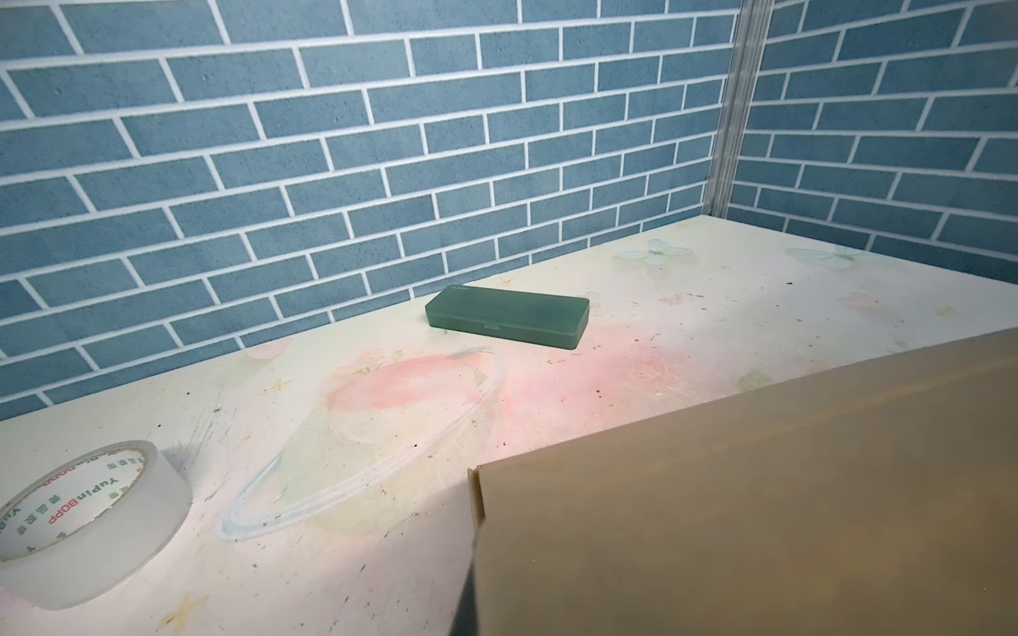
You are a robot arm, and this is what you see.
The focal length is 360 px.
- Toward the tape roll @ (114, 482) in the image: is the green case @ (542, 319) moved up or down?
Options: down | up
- down
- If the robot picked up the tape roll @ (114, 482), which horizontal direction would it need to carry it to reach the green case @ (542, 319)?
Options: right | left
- right
